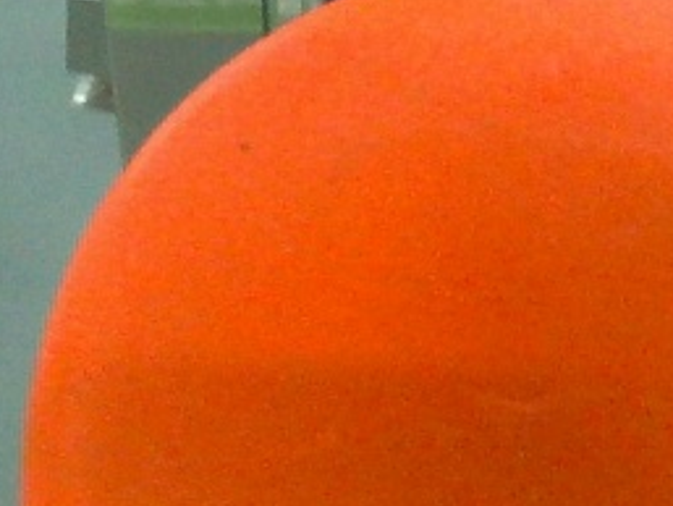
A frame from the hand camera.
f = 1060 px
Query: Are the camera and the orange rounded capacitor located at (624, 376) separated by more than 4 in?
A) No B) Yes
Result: A
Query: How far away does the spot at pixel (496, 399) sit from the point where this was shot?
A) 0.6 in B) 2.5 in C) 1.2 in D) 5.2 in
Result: B
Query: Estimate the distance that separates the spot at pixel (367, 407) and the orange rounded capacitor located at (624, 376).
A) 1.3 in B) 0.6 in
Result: B
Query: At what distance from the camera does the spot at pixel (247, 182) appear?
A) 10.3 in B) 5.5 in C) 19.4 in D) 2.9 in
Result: D
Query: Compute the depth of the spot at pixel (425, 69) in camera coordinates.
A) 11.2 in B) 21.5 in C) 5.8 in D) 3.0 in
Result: D
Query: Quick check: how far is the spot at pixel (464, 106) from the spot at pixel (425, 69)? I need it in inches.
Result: 0.2 in
